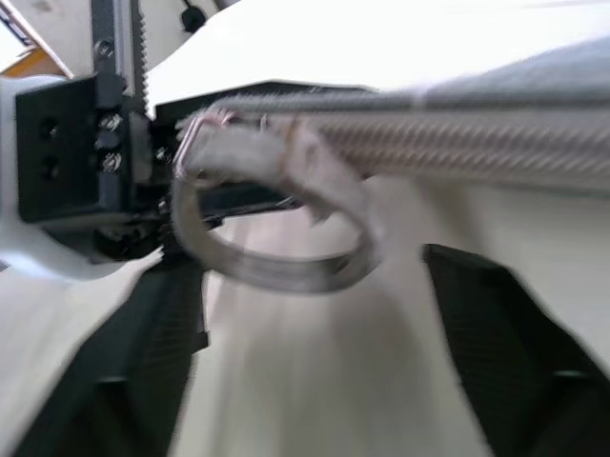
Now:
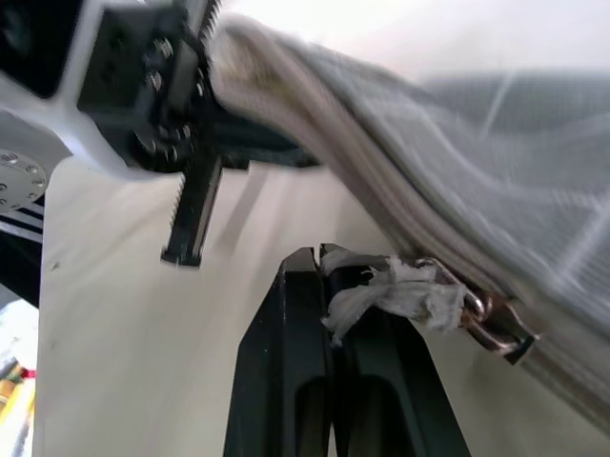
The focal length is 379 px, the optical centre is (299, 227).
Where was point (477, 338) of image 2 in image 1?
on the gripper
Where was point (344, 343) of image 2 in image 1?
on the gripper
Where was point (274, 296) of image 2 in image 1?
on the gripper
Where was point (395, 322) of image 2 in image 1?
on the gripper
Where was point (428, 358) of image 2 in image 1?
on the gripper
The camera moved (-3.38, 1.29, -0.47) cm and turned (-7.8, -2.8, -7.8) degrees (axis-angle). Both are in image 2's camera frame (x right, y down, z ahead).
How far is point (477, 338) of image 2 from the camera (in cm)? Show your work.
Match in image 1: it moves with the camera, so can't triangulate
Depth by eye ≈ 6.9 cm
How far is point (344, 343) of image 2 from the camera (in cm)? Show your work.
Match in image 1: it moves with the camera, so can't triangulate
Depth by eye ≈ 6.2 cm
